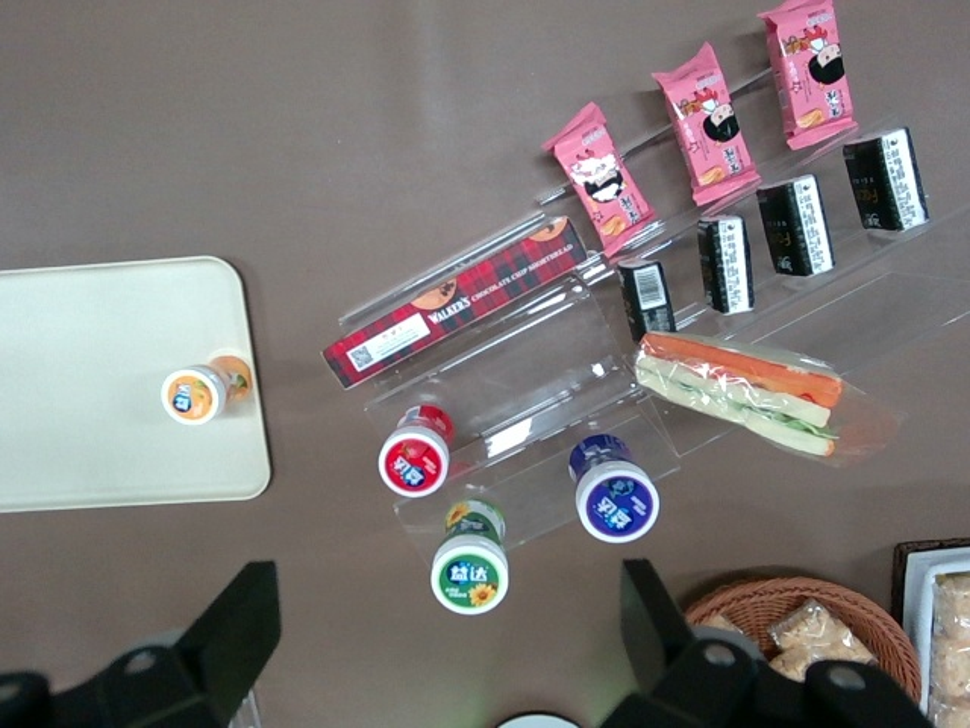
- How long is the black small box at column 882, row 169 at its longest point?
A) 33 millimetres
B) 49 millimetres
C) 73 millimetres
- C)
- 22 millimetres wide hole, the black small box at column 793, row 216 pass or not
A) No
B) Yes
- A)
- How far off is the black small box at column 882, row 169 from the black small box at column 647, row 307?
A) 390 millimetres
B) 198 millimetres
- B)
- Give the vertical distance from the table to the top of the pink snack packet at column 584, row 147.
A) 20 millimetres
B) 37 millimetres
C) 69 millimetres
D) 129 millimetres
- C)
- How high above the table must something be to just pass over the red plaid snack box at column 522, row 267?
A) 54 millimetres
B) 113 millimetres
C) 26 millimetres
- B)
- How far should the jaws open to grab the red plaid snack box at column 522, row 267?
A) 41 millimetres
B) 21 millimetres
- A)
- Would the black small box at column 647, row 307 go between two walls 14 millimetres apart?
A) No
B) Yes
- A)
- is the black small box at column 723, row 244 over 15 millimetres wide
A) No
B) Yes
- B)
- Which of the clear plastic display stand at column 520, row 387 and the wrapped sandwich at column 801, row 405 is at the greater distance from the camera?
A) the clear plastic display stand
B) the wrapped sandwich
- A)
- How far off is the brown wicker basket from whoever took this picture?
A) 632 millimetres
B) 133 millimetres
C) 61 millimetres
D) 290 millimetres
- A)
